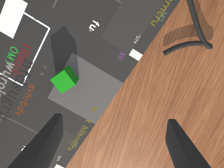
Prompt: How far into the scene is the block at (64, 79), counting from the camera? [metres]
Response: 0.211m

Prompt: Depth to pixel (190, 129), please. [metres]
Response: 0.251m

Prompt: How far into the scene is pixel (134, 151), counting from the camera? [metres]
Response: 0.267m

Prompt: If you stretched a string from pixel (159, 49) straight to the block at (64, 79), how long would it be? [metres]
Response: 0.105m

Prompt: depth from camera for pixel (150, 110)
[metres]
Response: 0.244m

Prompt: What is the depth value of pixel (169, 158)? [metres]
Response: 0.269m

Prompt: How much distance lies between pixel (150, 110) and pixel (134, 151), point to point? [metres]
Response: 0.064m

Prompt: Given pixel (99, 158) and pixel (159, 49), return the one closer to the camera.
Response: pixel (159, 49)

